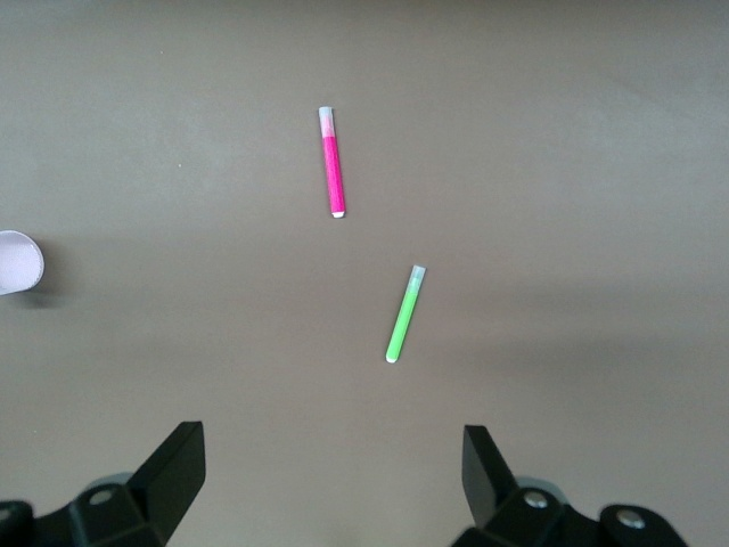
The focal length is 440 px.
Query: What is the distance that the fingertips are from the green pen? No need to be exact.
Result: approx 410 millimeters
